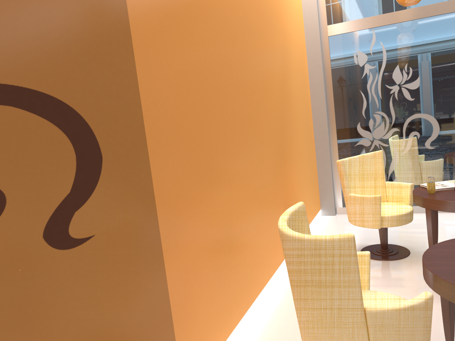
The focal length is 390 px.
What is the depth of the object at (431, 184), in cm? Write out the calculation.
Edges: (430, 176), (431, 193)
True size ≈ 15.5 cm
Apparent size = √((431 − 430)² + (193 − 176)²) = 17 px
Distance from the camera = focal length × true size ÷ apparent size = 390 × 15.5 ÷ 17 = 355.6 cm
